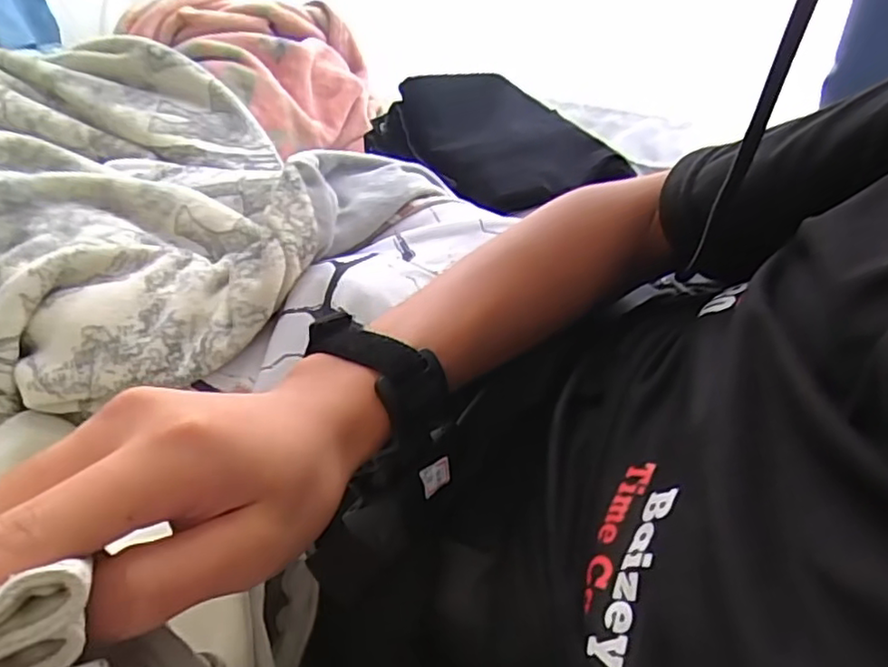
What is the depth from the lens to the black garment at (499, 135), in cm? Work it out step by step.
Edges: (408, 78), (620, 179)
Actual size across the view ≈ 30.0 cm
Size in the image = √((620 − 408)² + (179 − 78)²) = 235 px
Focal length ≈ 640 px
Depth = focal length × actual size ÷ size in the image = 640 × 30.0 ÷ 235 = 81.7 cm
